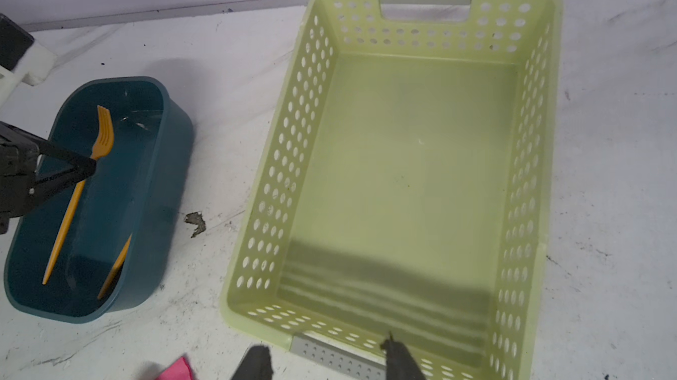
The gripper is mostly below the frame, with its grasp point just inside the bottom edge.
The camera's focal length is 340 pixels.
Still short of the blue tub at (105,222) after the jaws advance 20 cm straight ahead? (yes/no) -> Yes
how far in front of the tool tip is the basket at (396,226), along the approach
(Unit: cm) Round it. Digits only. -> 20
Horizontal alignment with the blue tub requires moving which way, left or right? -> left
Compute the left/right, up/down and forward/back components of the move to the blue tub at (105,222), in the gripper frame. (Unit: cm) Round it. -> 26 left, then 16 down, then 29 forward
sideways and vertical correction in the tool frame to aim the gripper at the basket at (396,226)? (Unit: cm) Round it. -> 7 right, then 10 down
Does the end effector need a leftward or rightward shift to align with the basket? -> right
